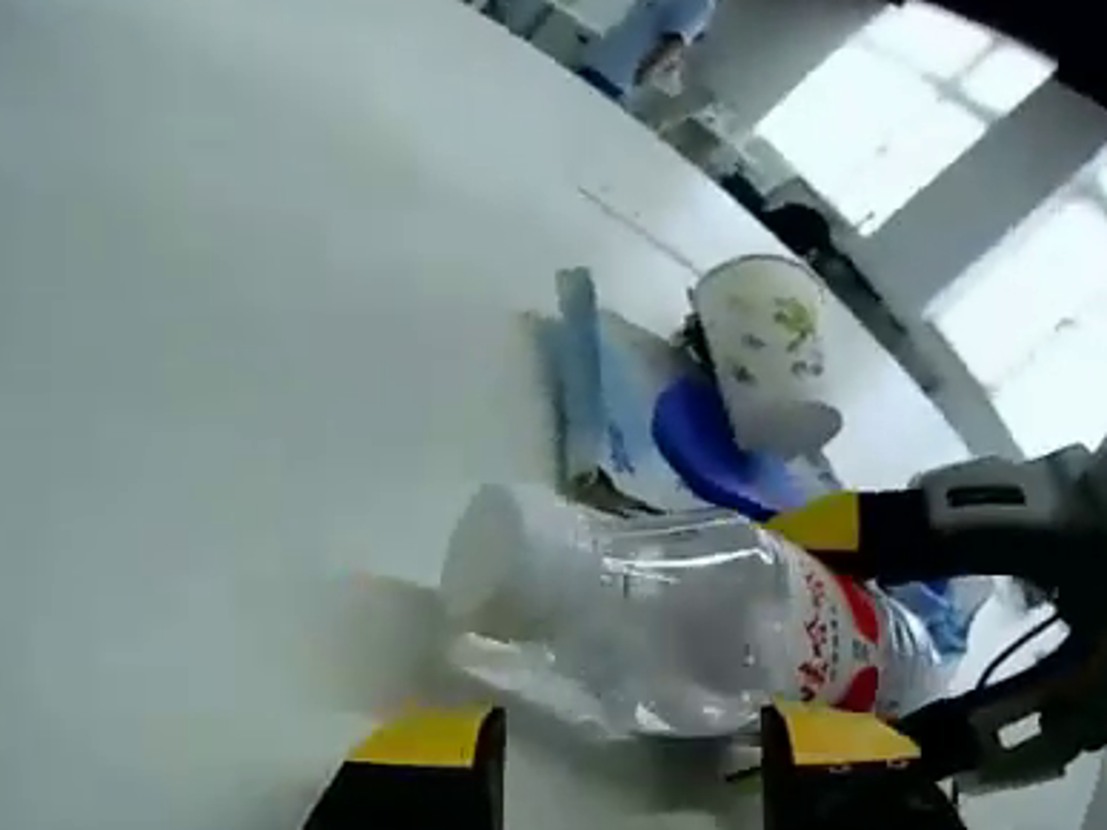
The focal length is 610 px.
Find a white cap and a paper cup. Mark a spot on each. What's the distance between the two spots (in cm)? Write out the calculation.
White cap: at (519, 565), depth: about 10.6 cm
Paper cup: at (762, 307), depth: about 26.9 cm
Offset in the image plane: about 12.3 cm
Depth offset = 26.9 - 10.6 = 16.3 cm
Total distance = sqrt(offset in the image plane^2 + depth offset^2) = sqrt(12.3^2 + 16.3^2) = 20.4 cm
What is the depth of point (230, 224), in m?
0.156
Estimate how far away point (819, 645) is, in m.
0.135
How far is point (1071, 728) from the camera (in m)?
0.120
